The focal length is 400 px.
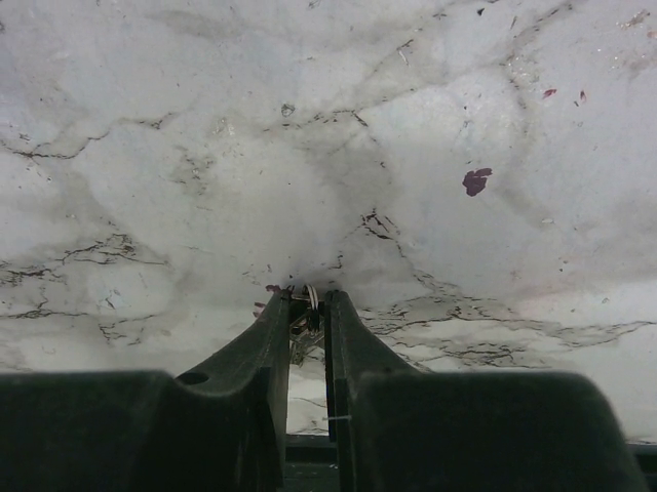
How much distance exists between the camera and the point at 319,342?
0.165 m

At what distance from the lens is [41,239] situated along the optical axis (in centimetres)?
14.2

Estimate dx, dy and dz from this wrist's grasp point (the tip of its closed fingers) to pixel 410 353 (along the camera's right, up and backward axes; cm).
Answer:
(3.8, -2.4, -1.8)

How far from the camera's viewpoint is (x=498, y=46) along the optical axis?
103mm

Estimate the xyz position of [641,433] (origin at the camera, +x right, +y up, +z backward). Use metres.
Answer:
(0.150, -0.089, -0.193)

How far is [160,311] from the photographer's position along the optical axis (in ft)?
0.523

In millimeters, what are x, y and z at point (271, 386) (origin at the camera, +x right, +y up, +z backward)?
(-11, -26, -75)

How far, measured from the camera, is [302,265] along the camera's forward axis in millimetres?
144

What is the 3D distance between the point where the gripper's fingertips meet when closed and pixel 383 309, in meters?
0.026

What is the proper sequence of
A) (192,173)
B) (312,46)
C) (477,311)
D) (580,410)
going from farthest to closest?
(477,311) > (192,173) > (312,46) > (580,410)

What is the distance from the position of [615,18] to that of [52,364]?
240 millimetres

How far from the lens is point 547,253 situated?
137mm

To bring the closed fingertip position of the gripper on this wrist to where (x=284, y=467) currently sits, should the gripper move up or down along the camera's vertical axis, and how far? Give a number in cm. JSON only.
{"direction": "down", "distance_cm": 3.0}

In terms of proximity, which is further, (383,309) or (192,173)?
(383,309)

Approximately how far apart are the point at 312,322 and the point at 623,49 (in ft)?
0.412

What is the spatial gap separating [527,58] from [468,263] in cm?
6.6

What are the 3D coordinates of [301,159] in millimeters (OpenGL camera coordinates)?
(-9, 27, -122)

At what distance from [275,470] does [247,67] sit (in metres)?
0.098

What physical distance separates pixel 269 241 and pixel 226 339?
5.4cm

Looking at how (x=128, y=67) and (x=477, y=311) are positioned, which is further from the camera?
(x=477, y=311)

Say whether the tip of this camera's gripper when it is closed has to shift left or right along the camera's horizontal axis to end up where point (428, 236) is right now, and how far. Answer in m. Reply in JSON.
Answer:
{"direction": "right", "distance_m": 0.038}

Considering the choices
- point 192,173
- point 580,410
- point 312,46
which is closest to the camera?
point 580,410

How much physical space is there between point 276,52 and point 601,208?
110 millimetres

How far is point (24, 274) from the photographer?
0.151m

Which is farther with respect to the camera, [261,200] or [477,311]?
[477,311]

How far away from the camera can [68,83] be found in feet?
0.367

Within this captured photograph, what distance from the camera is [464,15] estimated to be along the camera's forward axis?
9.9cm
